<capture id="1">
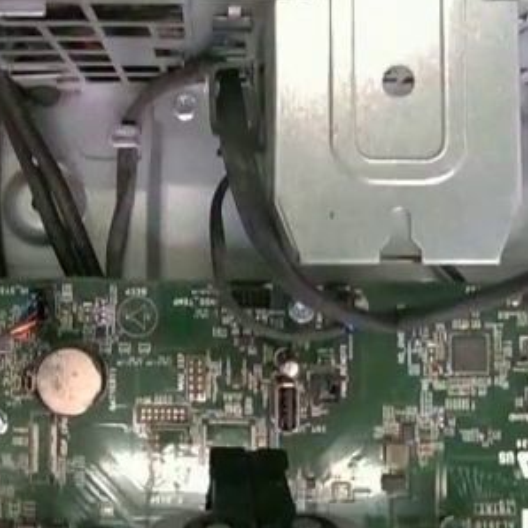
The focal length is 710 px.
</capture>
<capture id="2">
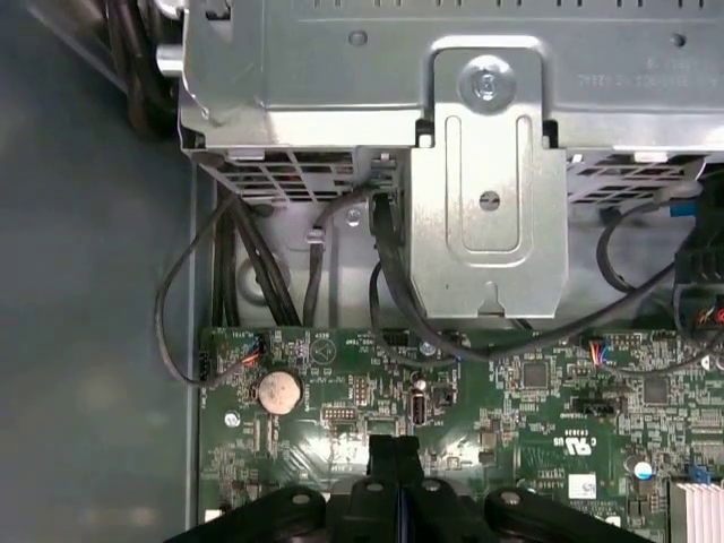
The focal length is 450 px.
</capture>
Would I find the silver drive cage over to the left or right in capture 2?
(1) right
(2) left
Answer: (1) right
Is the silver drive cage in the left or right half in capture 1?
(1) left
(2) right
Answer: (2) right
